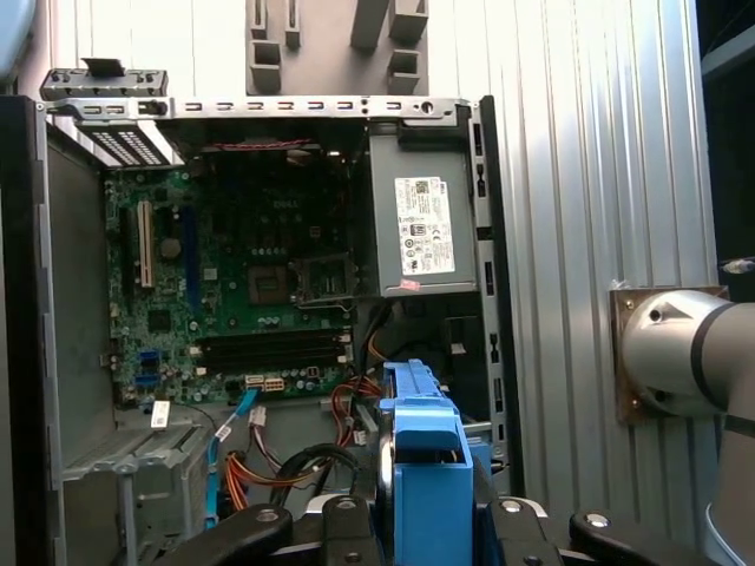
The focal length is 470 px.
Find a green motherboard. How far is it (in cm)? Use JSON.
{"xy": [229, 264], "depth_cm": 48.3}
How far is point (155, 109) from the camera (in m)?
0.329
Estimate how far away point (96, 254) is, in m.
0.448
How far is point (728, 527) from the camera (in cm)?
39.9
